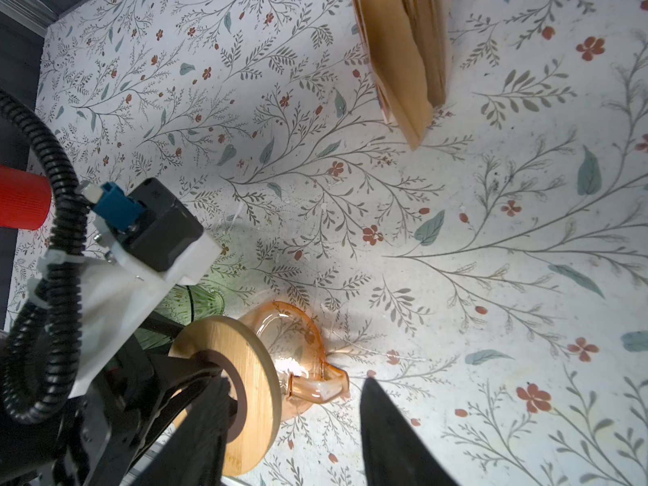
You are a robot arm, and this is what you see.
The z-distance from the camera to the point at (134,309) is 12.2 centimeters.
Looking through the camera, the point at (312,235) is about 28.9 centimeters away.
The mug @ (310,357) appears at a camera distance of 27.8 centimeters.
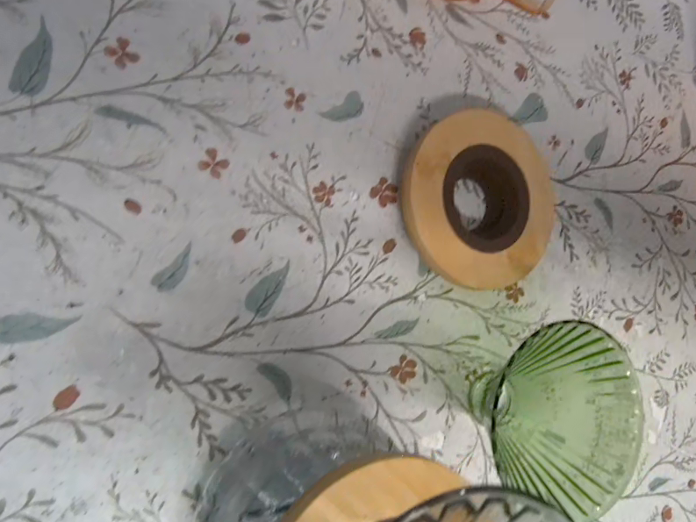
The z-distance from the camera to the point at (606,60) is 40.7 centimeters.
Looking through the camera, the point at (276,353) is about 31.9 centimeters away.
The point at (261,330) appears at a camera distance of 31.8 centimeters.
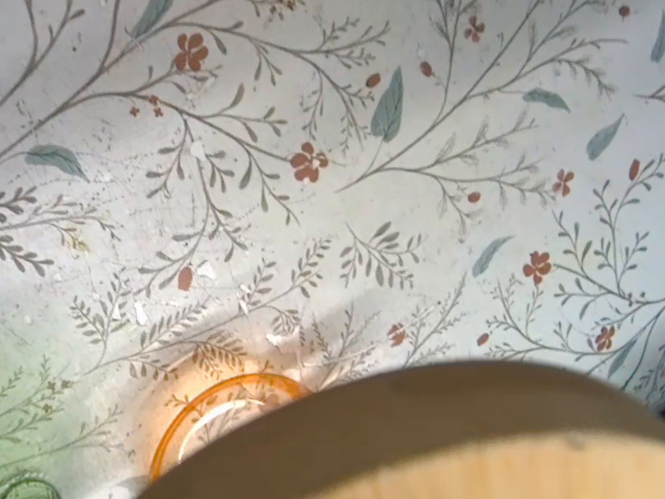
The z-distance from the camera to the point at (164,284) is 25.1 centimeters.
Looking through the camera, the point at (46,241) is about 21.7 centimeters away.
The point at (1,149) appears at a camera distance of 20.3 centimeters.
